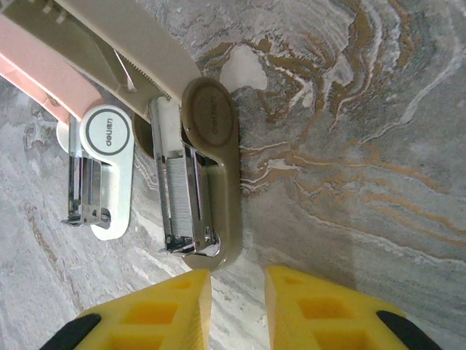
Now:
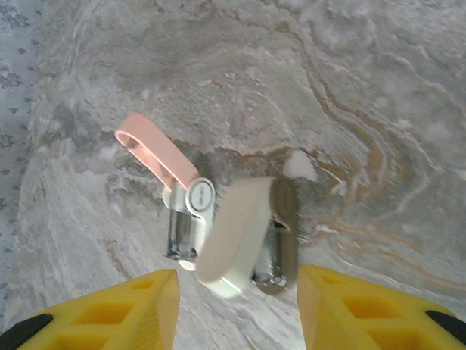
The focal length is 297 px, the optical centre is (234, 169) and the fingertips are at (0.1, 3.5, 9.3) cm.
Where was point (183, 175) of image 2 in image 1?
[75, 101]
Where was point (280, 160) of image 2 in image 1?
[215, 67]
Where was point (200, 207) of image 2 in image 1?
[108, 148]
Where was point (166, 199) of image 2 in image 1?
[63, 140]
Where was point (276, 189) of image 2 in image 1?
[193, 97]
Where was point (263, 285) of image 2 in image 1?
[191, 256]
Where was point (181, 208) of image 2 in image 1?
[81, 151]
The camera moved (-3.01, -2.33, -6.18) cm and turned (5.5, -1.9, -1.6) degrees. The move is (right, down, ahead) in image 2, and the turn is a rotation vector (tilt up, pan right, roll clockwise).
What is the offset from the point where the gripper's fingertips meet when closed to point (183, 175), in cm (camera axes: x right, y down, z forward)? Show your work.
Same point in image 1: (75, 101)
Lens distortion: small
With the camera's turn undone = (75, 101) rotated by (-5.5, 1.9, 1.6) degrees = (92, 127)
Disparity in x = 92 − 183 = -91 px
Pixels from centre = 92 − 234 = -142 px
Depth = (focal length × move right − pixels from centre × move ahead) ÷ disparity = (297 × (-3.01) − (-142) × (-6.18)) ÷ (-91) = (-893.97 − 877.56) ÷ (-91) = -1771.53 ÷ (-91) = 19.5 cm
Right of the camera = (x − centre x) × depth ÷ focal length = (183 − 234) × 19.5 ÷ 297 = -3.3 cm
Down from the camera = (y − centre y) × depth ÷ focal length = (175 − 169) × 19.5 ÷ 297 = 0.4 cm
From the fingertips = (right, down, depth) − fingertips = (-3.3, 0.4, 19.5) − (0.1, 3.5, 9.3) = (-3.4, -3.1, 10.2) cm
Would closing now pinch that exact spot? no
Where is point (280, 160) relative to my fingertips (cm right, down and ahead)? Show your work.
Same point in image 1: (215, 67)
Lens distortion: small
With the camera's turn undone = (215, 67) rotated by (-5.5, 1.9, 1.6) degrees = (228, 98)
Disparity in y = 98 − 160 = -62 px
Pixels from centre = 98 − 169 = -71 px
Depth = (focal length × move down − pixels from centre × move ahead) ÷ disparity = (297 × (-2.33) − (-71) × (-6.18)) ÷ (-62) = (-692.01 − 438.78) ÷ (-62) = -1130.79 ÷ (-62) = 18.2 cm
Right of the camera = (x − centre x) × depth ÷ focal length = (280 − 234) × 18.2 ÷ 297 = 2.8 cm
Down from the camera = (y − centre y) × depth ÷ focal length = (160 − 169) × 18.2 ÷ 297 = -0.6 cm
From the fingertips = (right, down, depth) − fingertips = (2.8, -0.6, 18.2) − (0.1, 3.5, 9.3) = (2.7, -4.1, 8.9) cm
Would closing now pinch that exact spot? no
